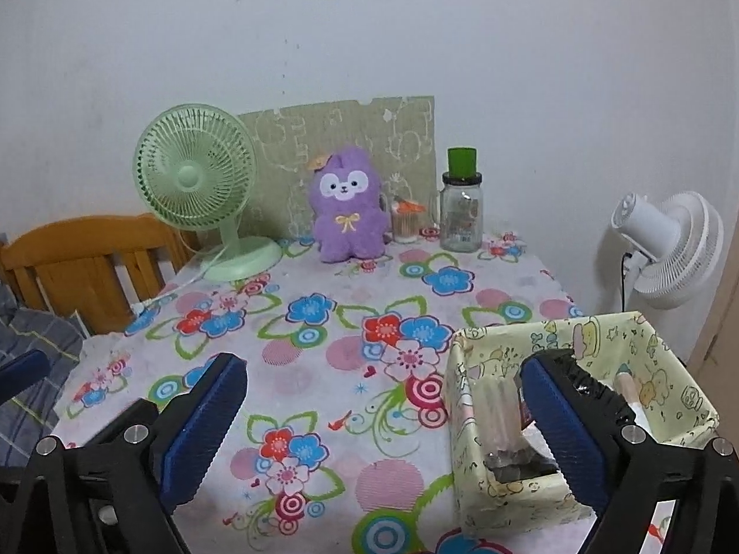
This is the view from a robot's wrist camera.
1. If each half of the frame held a separate inventory, which half's inventory, right or left, would be missing the pale yellow fabric box near column 609, row 344?
left
2. A pointer held at the purple plush should indicate the white floor fan near column 677, row 238. Which way in the image does it aim horizontally, left or right?
right
3. Which of the white floor fan near column 677, row 238 or the green fan near column 196, row 156 does not have the other one to its left, from the camera's view?
the green fan
4. If this photo were mirrored left-to-right, would the purple plush appear on the right or left of the green fan near column 196, row 156?
left
